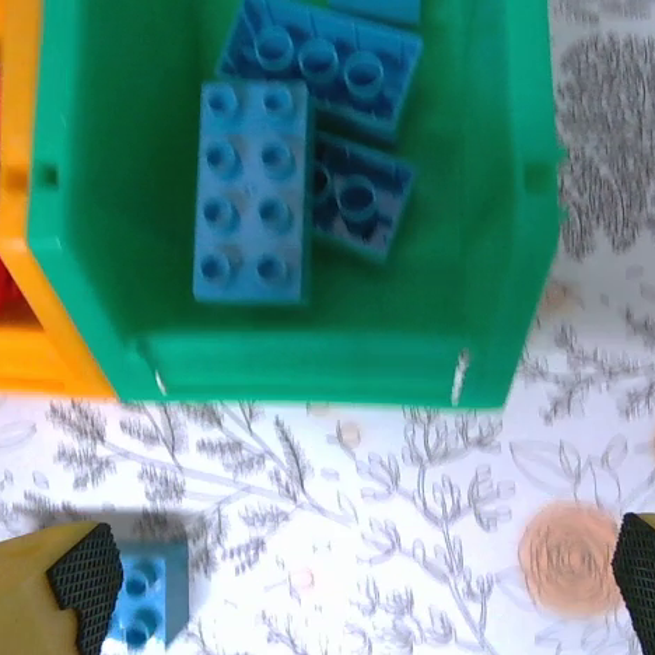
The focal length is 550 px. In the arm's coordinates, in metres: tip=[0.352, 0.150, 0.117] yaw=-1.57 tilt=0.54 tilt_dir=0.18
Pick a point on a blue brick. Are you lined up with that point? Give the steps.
Blue brick: at (358, 63)
Spot straight below the gripper: (394, 462)
Gap right in the image ≈ -0.007 m
Gap up in the image ≈ 0.132 m
Image right, in the arm's axes = (cos(yaw), sin(yaw)) = (cos(-1.57), sin(-1.57)) = (0.001, -1.000)
Image up, in the arm's axes = (-sin(yaw), cos(yaw)) = (1.000, 0.001)
Move = gap right × image right + gap up × image up = -0.007 × (0.001, -1.000) + 0.132 × (1.000, 0.001) = (0.132, 0.007) m
New position = tip + move = (0.352, 0.150) + (0.132, 0.007) = (0.484, 0.157) m
Distance to move = √(0.132² + 0.007²) = 0.132 m
Lined up (within 0.02 m)? 0.132 ≥ 0.02, so no
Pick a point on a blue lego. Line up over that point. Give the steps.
Blue lego: at (361, 185)
Spot straight below the gripper: (394, 462)
Gap right in the image ≈ -0.007 m
Gap up in the image ≈ 0.093 m
Image right, in the arm's axes = (cos(yaw), sin(yaw)) = (cos(-1.57), sin(-1.57)) = (0.001, -1.000)
Image up, in the arm's axes = (-sin(yaw), cos(yaw)) = (1.000, 0.001)
Move = gap right × image right + gap up × image up = -0.007 × (0.001, -1.000) + 0.093 × (1.000, 0.001) = (0.093, 0.007) m
New position = tip + move = (0.352, 0.150) + (0.093, 0.007) = (0.445, 0.157) m
Distance to move = √(0.093² + 0.007²) = 0.093 m
Lined up to begin with (within 0.02 m)? 0.093 ≥ 0.02, so no
